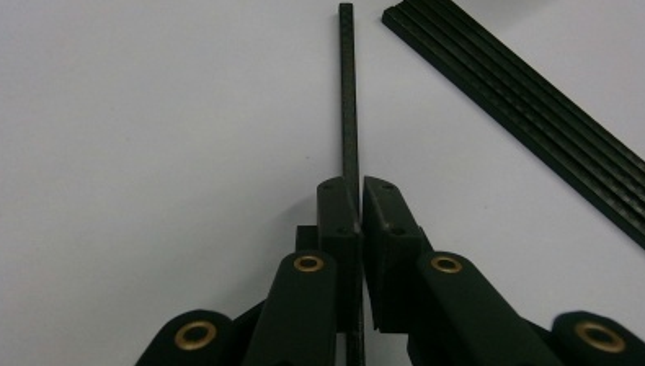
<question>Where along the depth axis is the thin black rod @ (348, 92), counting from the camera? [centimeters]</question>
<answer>13.4 cm.</answer>
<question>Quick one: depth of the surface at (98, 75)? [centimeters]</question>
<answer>13.5 cm.</answer>
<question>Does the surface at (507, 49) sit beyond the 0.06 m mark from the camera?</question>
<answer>Yes.</answer>
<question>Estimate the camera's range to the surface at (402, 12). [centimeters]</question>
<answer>15.2 cm.</answer>
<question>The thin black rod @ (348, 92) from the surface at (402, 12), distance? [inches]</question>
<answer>1.9 in.</answer>
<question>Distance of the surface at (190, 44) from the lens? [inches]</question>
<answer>5.6 in.</answer>
